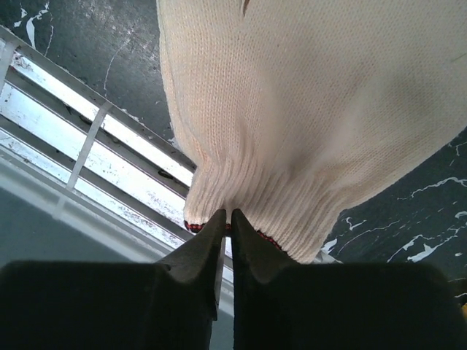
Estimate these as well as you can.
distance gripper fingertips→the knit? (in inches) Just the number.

2.7

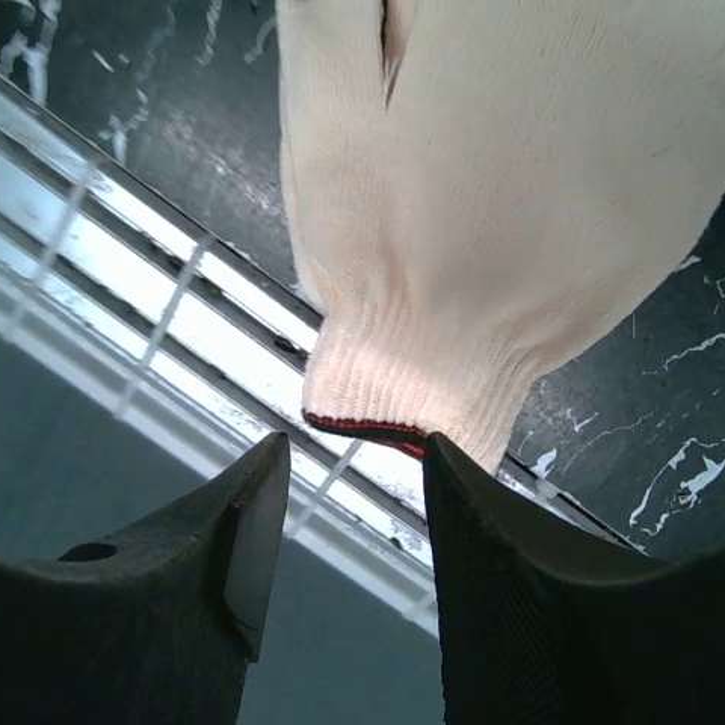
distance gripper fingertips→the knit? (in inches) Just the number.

3.5

